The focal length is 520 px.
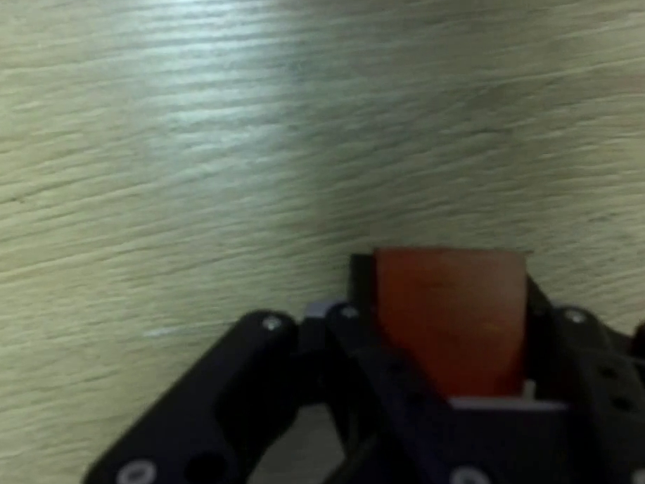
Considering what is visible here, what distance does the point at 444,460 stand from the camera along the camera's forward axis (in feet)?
0.24

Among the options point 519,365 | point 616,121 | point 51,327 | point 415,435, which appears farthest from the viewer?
point 616,121

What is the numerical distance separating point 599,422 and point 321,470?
125mm

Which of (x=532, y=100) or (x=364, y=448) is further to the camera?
(x=532, y=100)

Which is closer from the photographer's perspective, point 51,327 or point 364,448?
point 364,448

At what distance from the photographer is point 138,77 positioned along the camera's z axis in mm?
185

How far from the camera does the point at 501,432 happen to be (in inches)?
3.61

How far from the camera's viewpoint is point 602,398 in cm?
9.1

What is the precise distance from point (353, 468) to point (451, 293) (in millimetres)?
64

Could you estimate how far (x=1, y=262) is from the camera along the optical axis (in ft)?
0.59

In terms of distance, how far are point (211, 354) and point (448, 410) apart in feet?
0.17

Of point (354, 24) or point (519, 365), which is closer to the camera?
point (519, 365)

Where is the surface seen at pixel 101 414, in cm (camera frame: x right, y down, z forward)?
(-7.8, 6.1, 18.2)

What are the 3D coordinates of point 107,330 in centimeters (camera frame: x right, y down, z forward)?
(-7.6, 3.1, 18.3)

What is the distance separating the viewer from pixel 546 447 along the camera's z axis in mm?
88

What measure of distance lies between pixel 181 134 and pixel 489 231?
119mm

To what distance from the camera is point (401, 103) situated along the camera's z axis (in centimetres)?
19.4

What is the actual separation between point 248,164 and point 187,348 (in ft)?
0.23

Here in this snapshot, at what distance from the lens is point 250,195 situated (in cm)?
18.8

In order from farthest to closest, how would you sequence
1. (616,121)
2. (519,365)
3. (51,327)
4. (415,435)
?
(616,121) > (51,327) > (519,365) > (415,435)

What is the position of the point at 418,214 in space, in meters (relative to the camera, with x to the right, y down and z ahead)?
(0.036, -0.010, 0.193)

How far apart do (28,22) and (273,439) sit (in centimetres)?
16.5

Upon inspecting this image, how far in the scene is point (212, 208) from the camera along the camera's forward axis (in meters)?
0.19
